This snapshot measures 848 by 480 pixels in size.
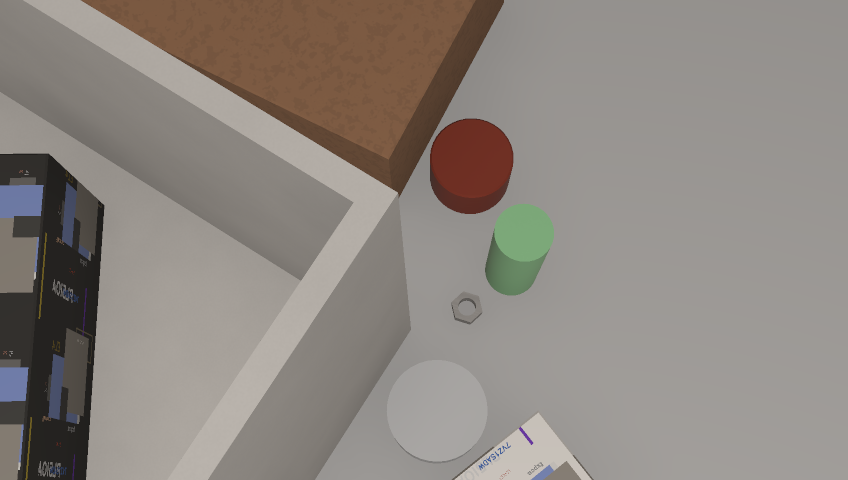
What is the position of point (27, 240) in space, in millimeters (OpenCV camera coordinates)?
(-156, 0, 417)

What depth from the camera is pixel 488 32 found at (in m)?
0.525

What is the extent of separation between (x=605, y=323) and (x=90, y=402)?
237mm

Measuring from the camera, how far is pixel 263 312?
0.488 m

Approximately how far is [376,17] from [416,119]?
46 millimetres

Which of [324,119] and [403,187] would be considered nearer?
[324,119]

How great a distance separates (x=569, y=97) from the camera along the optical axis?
51.7 centimetres

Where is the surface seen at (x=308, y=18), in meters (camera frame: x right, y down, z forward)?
(-0.049, -0.094, 0.448)

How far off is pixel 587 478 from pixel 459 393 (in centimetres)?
6.5

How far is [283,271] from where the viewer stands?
19.41 inches

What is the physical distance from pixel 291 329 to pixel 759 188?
0.310m

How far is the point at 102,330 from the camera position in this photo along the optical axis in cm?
48.6

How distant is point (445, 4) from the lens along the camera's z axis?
0.449m

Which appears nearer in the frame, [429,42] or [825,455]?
[429,42]

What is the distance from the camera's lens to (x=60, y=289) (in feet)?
1.440

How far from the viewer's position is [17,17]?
1.039ft

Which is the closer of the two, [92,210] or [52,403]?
[52,403]
